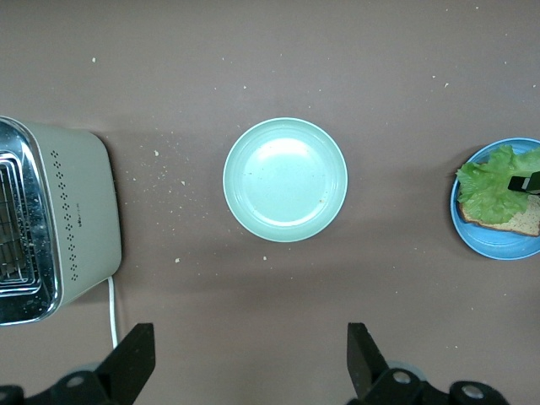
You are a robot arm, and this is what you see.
At what distance from the camera does the spot at pixel [314, 385] appear?
Options: 59 cm | 28 cm
59 cm
Does the spot at pixel [504, 391] sit beyond the 100 cm mark from the camera?
Options: Yes | No
No
What is the depth value of the spot at pixel [374, 226]?
Options: 55 cm | 25 cm | 37 cm | 82 cm
55 cm
i need the depth for the spot at pixel [9, 277]
Options: 38 cm | 83 cm
38 cm
How far apart, point to point, are the spot at pixel [522, 54] and the spot at pixel [486, 175]?
Options: 36 cm | 66 cm | 20 cm
20 cm
